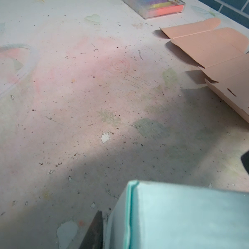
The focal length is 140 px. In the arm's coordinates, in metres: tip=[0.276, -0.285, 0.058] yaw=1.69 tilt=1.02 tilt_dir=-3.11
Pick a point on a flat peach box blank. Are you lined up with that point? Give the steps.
Flat peach box blank: at (247, 86)
Going straight down, the gripper lands at: (109, 220)
Gap right in the picture ≈ 0.262 m
Gap up in the picture ≈ 0.207 m
Picture right, in the arm's axes = (cos(yaw), sin(yaw)) = (cos(1.69), sin(1.69)) = (-0.119, 0.993)
Picture up, in the arm's axes = (-sin(yaw), cos(yaw)) = (-0.993, -0.119)
Move = gap right × picture right + gap up × picture up = 0.262 × (-0.119, 0.993) + 0.207 × (-0.993, -0.119) = (-0.237, 0.236) m
Target = tip + move = (0.276, -0.285) + (-0.237, 0.236) = (0.039, -0.049) m
Length of the move = √((-0.237)² + 0.236²) = 0.334 m
Lined up (within 0.02 m)? 0.334 ≥ 0.02, so no
